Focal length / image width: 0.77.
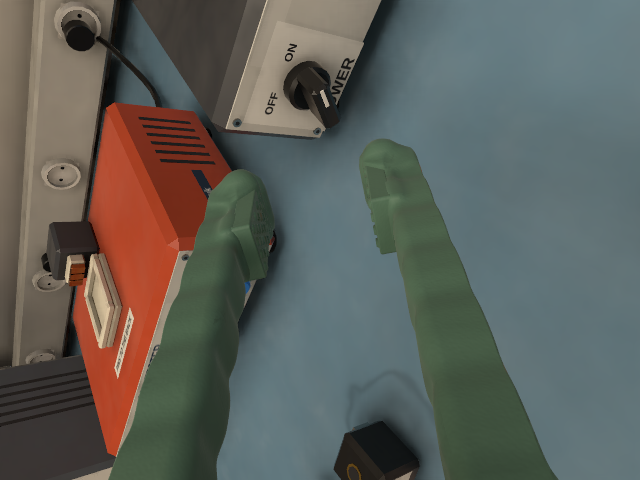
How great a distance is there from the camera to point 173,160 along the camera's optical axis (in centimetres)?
38.5

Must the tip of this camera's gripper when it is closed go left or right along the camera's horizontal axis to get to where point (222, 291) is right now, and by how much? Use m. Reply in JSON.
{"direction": "left", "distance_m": 0.021}

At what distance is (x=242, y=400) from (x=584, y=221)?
1.096 ft

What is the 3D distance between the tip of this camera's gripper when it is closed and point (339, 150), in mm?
153

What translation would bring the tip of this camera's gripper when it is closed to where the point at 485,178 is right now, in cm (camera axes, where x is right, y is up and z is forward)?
(8.0, 1.2, 6.4)

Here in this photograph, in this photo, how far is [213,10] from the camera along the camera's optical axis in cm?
26.4

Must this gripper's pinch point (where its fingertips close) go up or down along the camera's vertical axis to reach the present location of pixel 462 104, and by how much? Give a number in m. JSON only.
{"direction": "up", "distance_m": 0.050}

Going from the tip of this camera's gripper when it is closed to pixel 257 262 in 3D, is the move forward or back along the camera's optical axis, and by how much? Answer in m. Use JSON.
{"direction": "back", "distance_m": 0.029}

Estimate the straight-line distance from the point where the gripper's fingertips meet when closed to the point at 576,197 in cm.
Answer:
11.0

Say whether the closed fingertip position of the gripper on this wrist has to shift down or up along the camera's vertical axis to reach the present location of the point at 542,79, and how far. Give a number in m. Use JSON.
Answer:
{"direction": "up", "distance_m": 0.051}

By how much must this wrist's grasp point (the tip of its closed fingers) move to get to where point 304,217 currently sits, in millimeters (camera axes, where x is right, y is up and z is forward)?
(-9, -1, 181)

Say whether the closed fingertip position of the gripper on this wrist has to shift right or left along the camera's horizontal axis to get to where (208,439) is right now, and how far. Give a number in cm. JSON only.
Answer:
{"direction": "left", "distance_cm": 1.8}

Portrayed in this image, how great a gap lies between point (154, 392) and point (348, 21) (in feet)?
0.755

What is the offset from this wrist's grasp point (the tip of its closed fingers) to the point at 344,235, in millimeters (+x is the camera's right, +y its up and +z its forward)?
(17, -14, 148)

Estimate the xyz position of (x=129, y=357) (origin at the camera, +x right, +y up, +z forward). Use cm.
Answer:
(-15.3, -9.4, 40.0)

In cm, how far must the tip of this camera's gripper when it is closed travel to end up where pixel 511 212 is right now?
10.4

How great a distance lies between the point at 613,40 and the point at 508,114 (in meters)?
0.048

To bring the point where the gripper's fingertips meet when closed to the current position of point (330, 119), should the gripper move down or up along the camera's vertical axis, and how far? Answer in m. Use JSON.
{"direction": "up", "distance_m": 0.047}

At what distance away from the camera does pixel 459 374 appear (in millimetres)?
77

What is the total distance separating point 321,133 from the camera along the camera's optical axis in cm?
31.0
